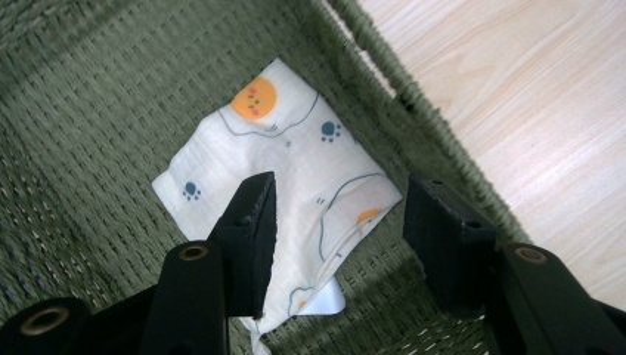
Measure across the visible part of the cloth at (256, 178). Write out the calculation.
Real size ≈ 14.6 cm
Opposite edges: (205, 117), (335, 273)
Apparent size = sqrt((335 - 205)^2 + (273 - 117)^2) = 203 px
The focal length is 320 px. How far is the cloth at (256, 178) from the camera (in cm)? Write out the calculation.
Distance from the camera = focal length * real size / apparent size = 320 * 14.6 / 203 = 23.0 cm
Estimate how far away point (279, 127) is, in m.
0.238
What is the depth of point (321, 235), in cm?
22.8
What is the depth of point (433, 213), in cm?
8.5
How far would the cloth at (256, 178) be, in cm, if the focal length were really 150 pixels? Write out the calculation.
Distance from the camera = focal length * real size / apparent size = 150 * 14.6 / 203 = 10.8 cm
